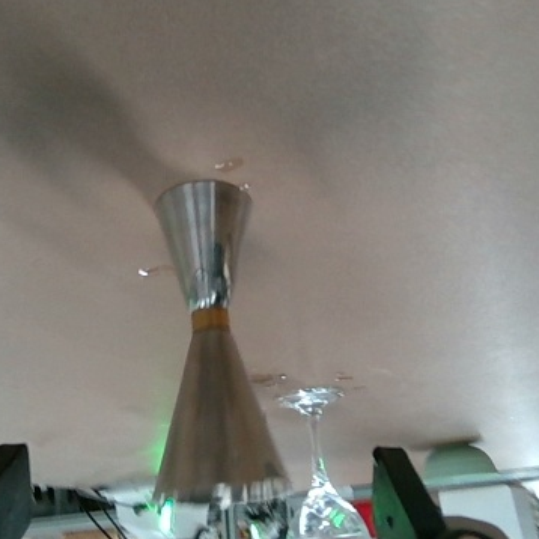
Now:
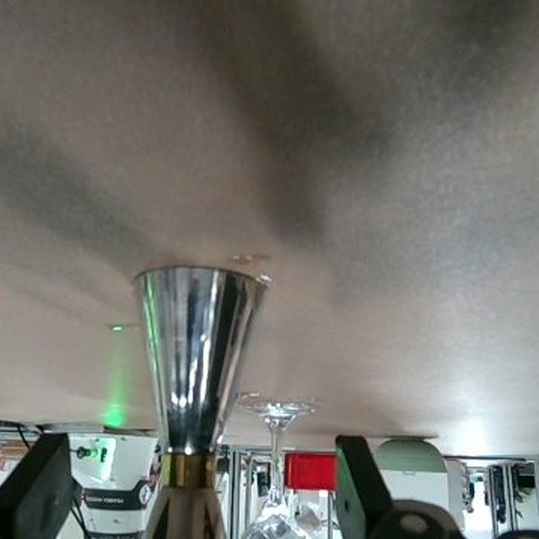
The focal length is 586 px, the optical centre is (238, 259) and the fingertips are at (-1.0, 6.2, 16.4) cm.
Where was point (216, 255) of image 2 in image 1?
[208, 164]
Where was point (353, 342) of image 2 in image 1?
[355, 274]
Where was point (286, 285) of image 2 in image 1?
[267, 193]
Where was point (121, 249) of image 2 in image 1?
[141, 169]
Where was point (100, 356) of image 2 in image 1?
[138, 332]
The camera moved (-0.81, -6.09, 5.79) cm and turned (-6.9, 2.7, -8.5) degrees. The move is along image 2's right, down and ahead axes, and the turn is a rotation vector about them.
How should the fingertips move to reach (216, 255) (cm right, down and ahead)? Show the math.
Same point in image 1: (208, 164)
Lens distortion: small
Without the rotation = (208, 164) rotated by (6.9, -2.7, 8.5) degrees = (199, 84)
Shift in y = 84 - 255 = -171 px
Pixels from centre = 84 - 259 = -175 px
Depth = (focal length × move down - pixels from centre × move ahead) / shift = (586 × (-6.09) - (-175) × 5.79) / (-171) = (-3568.74 - (-1013.25)) / (-171) = -2555.49 / (-171) = 14.9 cm
Right of the camera = (x - centre x) × depth / focal length = (216 - 238) × 14.9 / 586 = -0.6 cm
Down from the camera = (y - centre y) × depth / focal length = (255 - 259) × 14.9 / 586 = -0.1 cm
Offset = (right, down, depth) - fingertips = (-0.6, -0.1, 14.9) - (-1.0, 6.2, 16.4) = (0.4, -6.3, -1.5) cm
Would closing now pinch that exact spot? no
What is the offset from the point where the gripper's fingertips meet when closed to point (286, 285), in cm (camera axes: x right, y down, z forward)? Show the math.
Same point in image 1: (267, 193)
Lens distortion: small
Without the rotation = (267, 193) rotated by (6.9, -2.7, 8.5) degrees = (255, 124)
Shift in y = 124 - 285 = -161 px
Pixels from centre = 124 - 259 = -135 px
Depth = (focal length × move down - pixels from centre × move ahead) / shift = (586 × (-6.09) - (-135) × 5.79) / (-161) = (-3568.74 - (-781.65)) / (-161) = -2787.09 / (-161) = 17.3 cm
Right of the camera = (x - centre x) × depth / focal length = (286 - 238) × 17.3 / 586 = 1.4 cm
Down from the camera = (y - centre y) × depth / focal length = (285 - 259) × 17.3 / 586 = 0.8 cm
Offset = (right, down, depth) - fingertips = (1.4, 0.8, 17.3) - (-1.0, 6.2, 16.4) = (2.4, -5.4, 0.9) cm
Would closing now pinch that exact spot? no
